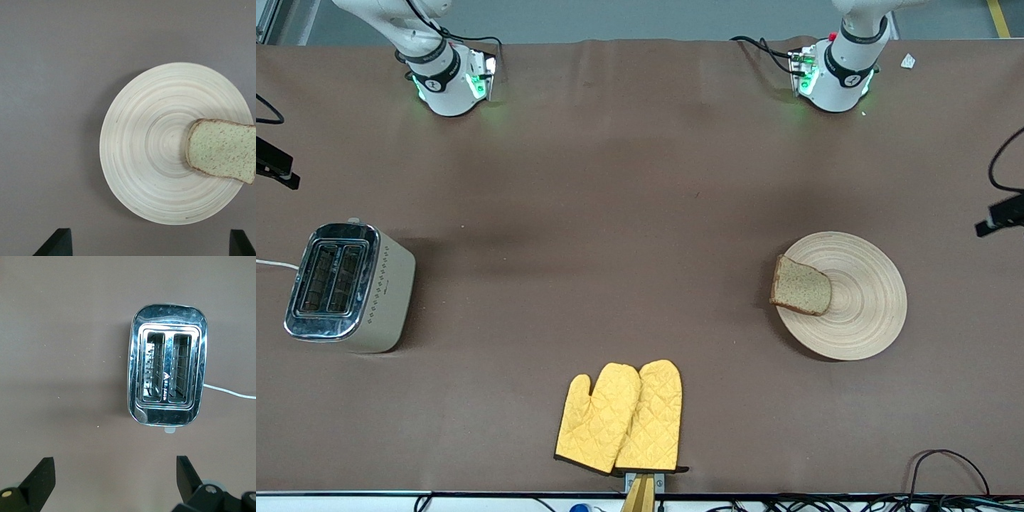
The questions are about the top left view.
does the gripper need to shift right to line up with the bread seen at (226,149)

yes

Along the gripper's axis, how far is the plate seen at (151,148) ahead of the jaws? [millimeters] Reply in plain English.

Ignoring sideways offset, the plate seen at (151,148) is ahead of the fingertips along the approach axis by 343mm.

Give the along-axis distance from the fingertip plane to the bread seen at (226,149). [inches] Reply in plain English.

The fingertips would draw level with the bread seen at (226,149) after a forward move of 13.8in.

